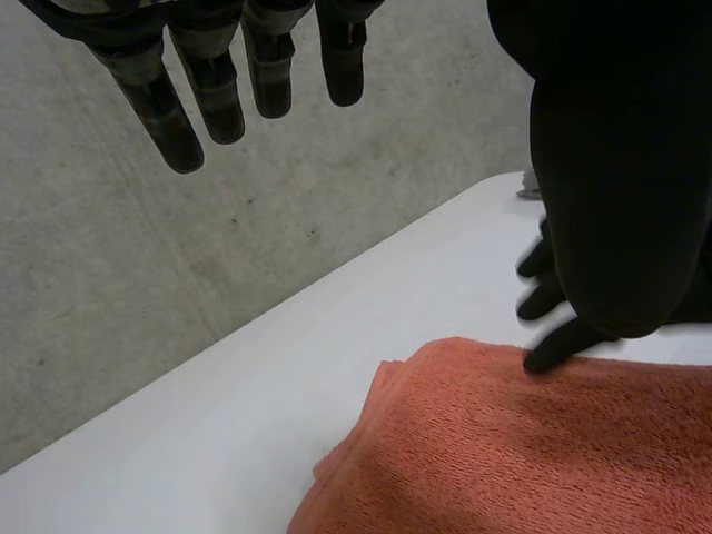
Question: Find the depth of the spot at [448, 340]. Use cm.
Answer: 31 centimeters

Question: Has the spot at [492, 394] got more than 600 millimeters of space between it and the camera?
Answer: no

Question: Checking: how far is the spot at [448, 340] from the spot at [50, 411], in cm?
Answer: 54 centimeters

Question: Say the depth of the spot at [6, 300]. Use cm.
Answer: 53 centimeters

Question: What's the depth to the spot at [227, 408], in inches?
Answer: 18 inches

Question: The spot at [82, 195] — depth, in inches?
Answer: 22 inches

